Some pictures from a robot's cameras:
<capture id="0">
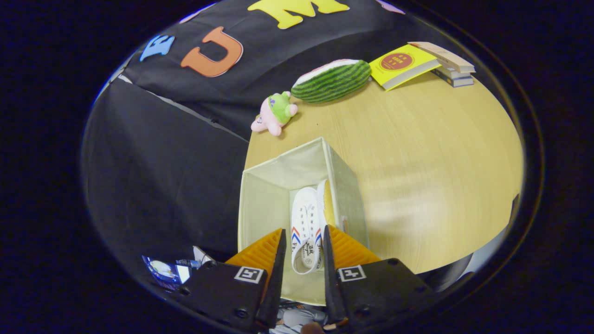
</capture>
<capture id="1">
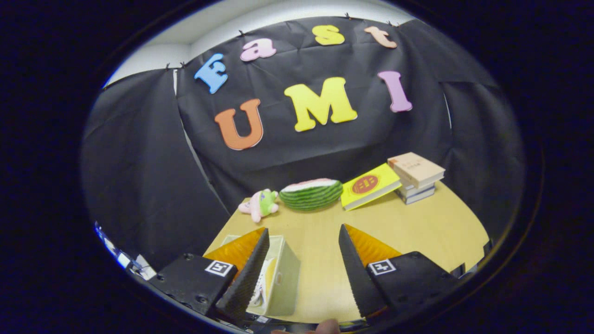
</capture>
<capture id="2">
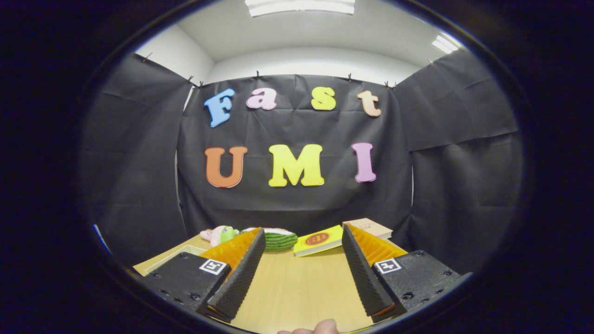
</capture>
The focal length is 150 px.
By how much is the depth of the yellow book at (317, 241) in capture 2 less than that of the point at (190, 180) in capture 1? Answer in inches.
7.9

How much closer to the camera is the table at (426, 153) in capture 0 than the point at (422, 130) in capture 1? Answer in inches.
16.9

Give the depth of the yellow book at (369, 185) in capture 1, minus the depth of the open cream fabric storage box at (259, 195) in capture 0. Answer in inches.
11.3

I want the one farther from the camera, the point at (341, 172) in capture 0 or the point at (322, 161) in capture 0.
point at (322, 161) in capture 0

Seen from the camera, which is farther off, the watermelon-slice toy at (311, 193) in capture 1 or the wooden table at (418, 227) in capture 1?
watermelon-slice toy

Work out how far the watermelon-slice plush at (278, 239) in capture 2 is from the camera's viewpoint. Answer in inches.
24.5

